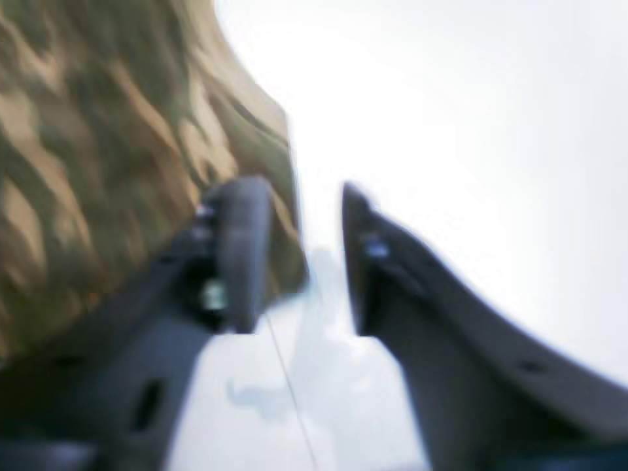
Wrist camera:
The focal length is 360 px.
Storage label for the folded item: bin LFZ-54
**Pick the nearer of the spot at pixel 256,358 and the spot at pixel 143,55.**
the spot at pixel 143,55

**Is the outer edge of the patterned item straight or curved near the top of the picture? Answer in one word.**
Curved

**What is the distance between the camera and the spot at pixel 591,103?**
20.5cm

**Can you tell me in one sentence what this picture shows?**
A blurry close-up shows two dark gripper fingers near a piece of green, brown and tan camouflage-patterned fabric on a white surface.

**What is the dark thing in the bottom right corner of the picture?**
A gripper finger

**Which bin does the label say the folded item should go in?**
Bin LFZ-54

